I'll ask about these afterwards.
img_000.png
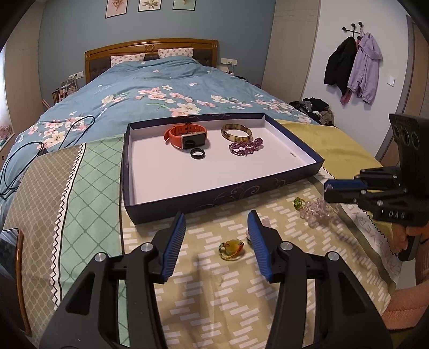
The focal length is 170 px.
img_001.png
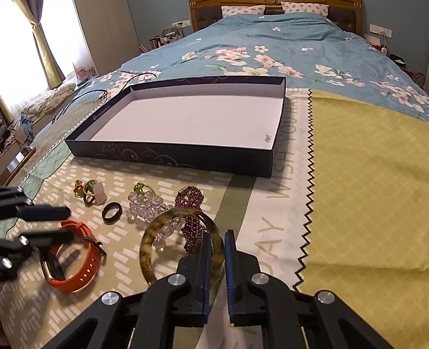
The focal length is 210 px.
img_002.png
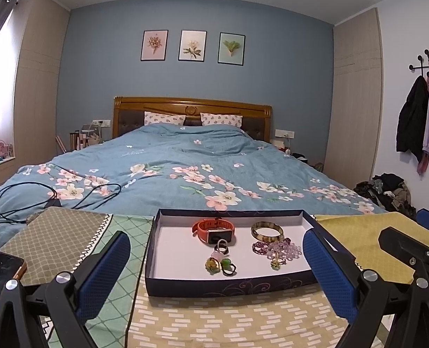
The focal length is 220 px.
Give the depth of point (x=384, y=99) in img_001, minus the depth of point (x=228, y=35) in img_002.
-168.4 cm
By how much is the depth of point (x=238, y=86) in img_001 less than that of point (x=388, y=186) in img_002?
99.0 cm
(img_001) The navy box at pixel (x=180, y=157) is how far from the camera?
20.8 cm
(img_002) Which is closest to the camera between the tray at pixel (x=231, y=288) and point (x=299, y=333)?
point (x=299, y=333)
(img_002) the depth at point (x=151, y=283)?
21.3 cm
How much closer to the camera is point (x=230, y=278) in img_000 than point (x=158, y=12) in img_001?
193.6 cm
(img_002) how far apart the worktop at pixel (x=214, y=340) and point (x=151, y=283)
9.4 cm
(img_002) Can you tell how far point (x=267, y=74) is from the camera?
228.3 cm
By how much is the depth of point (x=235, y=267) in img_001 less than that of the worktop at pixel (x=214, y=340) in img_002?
7.9 cm
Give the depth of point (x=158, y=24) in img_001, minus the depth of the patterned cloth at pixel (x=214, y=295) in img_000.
208.5 cm
